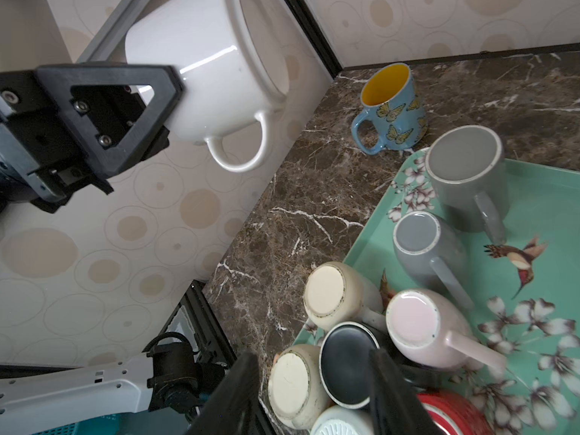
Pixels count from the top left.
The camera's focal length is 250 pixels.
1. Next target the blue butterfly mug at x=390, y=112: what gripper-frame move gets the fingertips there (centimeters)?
12.3 centimeters to the right, then 5.0 centimeters up, then 37.9 centimeters forward
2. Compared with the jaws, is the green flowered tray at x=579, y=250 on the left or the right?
right
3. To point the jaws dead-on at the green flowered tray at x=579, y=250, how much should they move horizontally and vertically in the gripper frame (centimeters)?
29.3 centimeters to the right, then 6.5 centimeters down
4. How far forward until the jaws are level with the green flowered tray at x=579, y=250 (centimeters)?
approximately 17.6 centimeters
